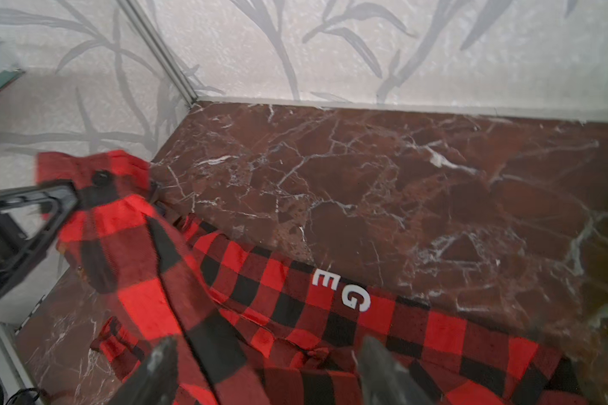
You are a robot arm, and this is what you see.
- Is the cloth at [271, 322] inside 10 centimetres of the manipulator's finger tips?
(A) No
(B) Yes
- A
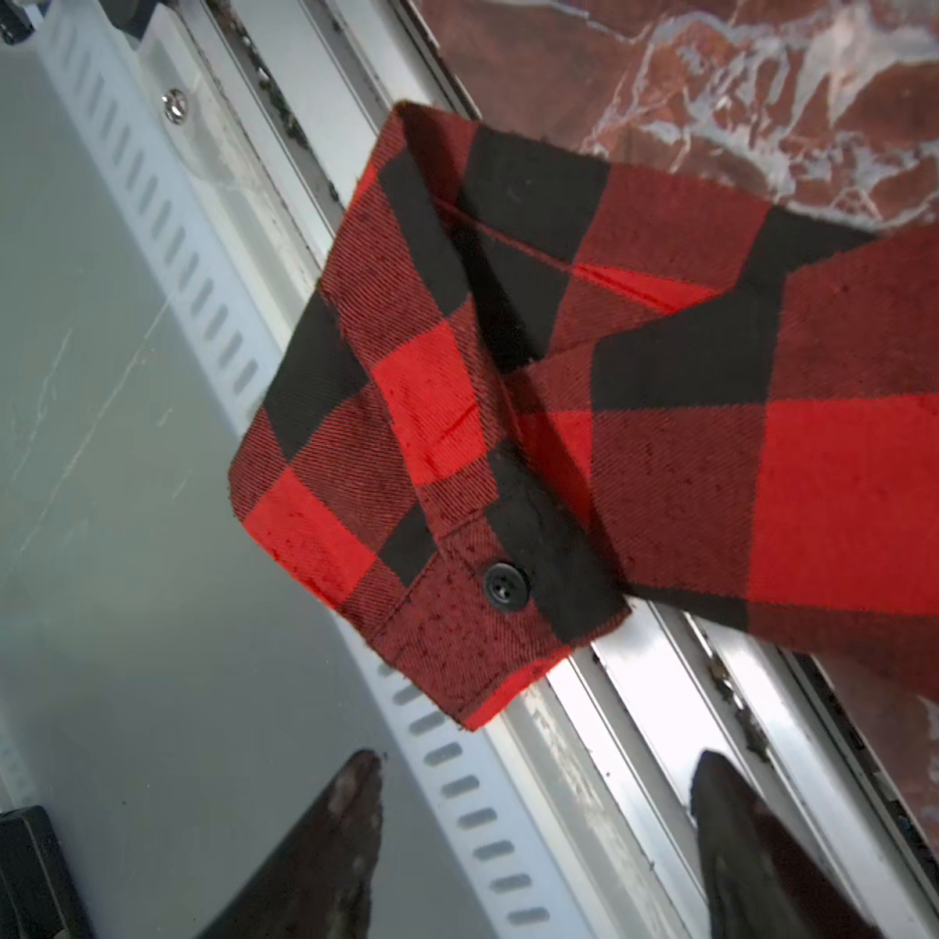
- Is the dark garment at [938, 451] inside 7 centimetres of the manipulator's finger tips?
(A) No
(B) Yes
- A
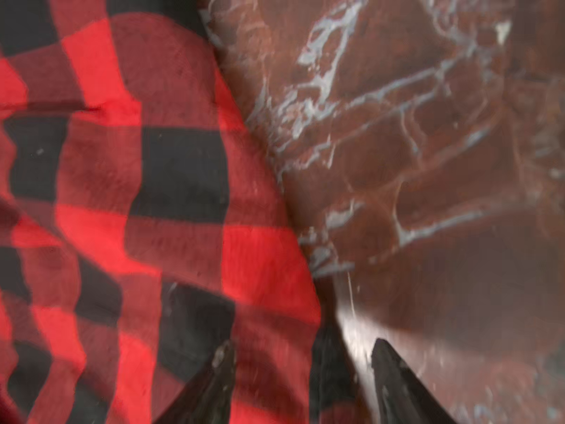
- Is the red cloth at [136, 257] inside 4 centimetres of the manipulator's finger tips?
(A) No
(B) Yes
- A
